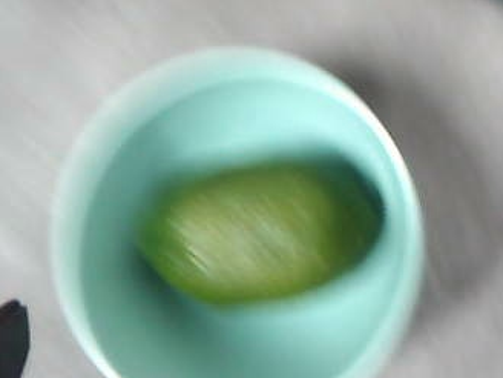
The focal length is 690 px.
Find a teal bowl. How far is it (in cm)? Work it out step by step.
Position in the image: (304, 352)
Edges: (87, 355), (385, 131)
Size in pixels = sqrt((385 - 87)**2 + (355 - 131)**2) = 373 px
Physical size ~ 12.2 cm
Distance from the camera = focal length * physical size / size in pixels = 690 * 12.2 / 373 = 22.6 cm
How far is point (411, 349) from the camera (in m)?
0.255
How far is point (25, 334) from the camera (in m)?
0.124
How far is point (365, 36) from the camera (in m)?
0.277
